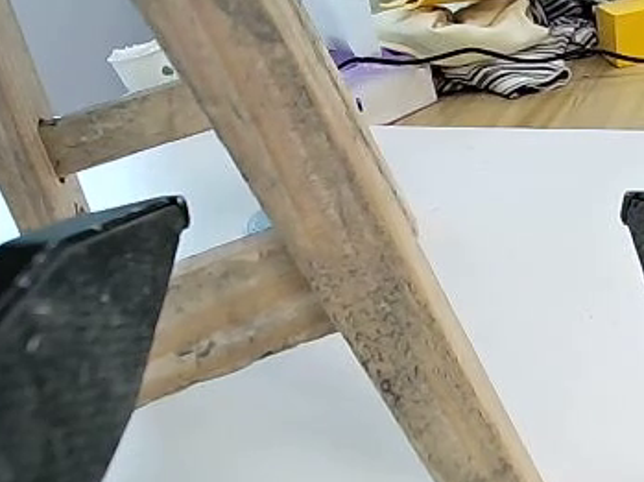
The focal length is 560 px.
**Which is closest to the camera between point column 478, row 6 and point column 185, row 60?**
Point column 185, row 60.

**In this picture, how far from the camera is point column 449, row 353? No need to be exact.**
About 11 cm.

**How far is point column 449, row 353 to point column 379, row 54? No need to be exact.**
About 43 cm.

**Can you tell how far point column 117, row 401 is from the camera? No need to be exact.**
About 8 cm.

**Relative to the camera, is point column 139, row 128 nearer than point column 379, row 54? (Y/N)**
Y.

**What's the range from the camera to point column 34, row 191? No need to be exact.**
About 22 cm.

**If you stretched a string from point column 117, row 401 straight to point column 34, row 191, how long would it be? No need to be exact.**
About 16 cm.

